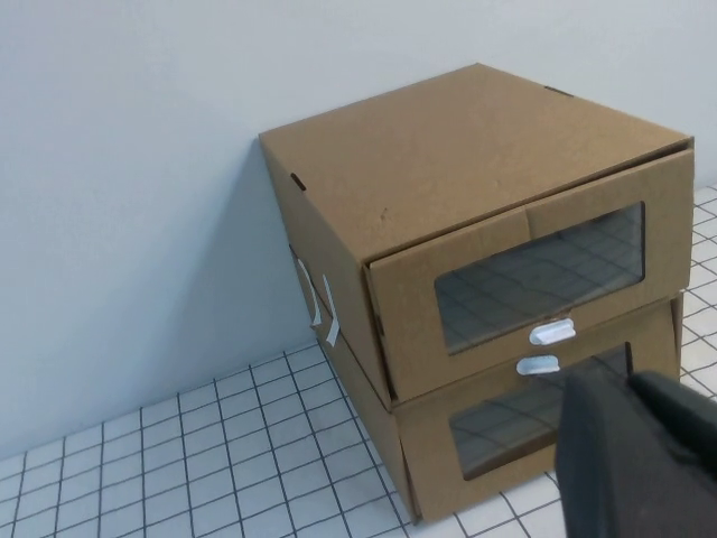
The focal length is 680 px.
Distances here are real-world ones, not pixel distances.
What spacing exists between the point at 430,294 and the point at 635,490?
1.349 ft

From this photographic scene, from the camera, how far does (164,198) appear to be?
2.399ft

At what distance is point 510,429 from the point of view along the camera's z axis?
23.59 inches

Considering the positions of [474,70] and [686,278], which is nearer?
[686,278]

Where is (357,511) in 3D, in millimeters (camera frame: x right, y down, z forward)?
(-3, 222, 645)

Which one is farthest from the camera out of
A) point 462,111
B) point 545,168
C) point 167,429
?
point 167,429

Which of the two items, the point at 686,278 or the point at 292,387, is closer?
the point at 686,278

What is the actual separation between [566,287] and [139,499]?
48.6 centimetres

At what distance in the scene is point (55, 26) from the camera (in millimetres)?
623

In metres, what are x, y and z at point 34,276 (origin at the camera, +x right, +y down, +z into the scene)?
(-0.346, 0.000, 0.730)

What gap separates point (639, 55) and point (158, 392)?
2.368 feet

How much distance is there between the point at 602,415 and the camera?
9.9cm

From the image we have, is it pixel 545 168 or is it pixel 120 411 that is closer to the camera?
pixel 545 168

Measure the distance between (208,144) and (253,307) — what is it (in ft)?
0.698

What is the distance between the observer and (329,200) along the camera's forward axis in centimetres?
55.0

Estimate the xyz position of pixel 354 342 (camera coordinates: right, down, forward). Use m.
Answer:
(-0.005, 0.057, 0.587)

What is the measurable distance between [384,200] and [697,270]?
505 millimetres

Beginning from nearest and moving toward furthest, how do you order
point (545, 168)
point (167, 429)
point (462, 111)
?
point (545, 168)
point (462, 111)
point (167, 429)

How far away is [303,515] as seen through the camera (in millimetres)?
655

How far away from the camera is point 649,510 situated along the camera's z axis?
0.252 ft

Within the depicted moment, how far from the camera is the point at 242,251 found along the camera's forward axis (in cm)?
79.0

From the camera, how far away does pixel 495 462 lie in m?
0.611

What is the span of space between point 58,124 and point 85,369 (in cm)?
29.0
